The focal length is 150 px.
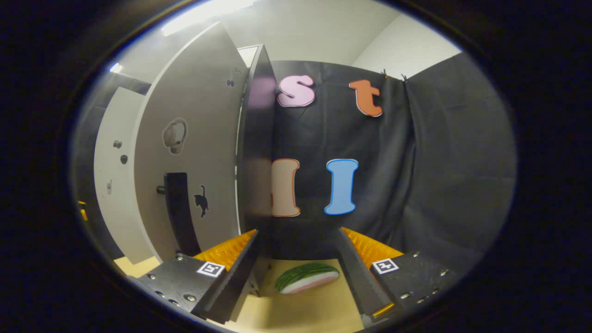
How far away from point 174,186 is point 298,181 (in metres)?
0.569

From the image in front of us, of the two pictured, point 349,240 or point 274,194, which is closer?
point 349,240

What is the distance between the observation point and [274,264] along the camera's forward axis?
665mm

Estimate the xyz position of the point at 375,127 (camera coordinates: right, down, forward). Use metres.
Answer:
(0.414, -0.252, 0.675)

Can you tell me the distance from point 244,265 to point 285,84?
0.823m

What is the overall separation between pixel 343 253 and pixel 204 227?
22.4cm

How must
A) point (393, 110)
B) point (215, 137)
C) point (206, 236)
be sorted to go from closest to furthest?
point (206, 236) → point (215, 137) → point (393, 110)

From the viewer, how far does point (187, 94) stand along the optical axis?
0.475 ft

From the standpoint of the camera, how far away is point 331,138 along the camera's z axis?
2.221 feet

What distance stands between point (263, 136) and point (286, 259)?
0.758m

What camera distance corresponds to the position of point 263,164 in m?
0.523

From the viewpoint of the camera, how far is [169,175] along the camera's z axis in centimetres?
14.1

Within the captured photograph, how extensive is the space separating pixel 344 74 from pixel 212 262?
989mm

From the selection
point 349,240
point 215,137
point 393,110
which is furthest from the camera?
point 393,110

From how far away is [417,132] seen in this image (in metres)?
0.613

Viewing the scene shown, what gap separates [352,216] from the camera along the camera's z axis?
71.4 cm

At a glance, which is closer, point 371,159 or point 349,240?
point 349,240

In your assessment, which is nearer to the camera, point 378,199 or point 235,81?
point 235,81

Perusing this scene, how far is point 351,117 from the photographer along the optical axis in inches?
26.45

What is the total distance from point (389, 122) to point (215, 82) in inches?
32.06

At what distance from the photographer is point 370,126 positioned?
2.216ft

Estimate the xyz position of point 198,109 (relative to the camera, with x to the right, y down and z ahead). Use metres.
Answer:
(-0.159, -0.111, 0.182)

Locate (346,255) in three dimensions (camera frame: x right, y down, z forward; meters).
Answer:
(0.043, 0.084, 0.103)
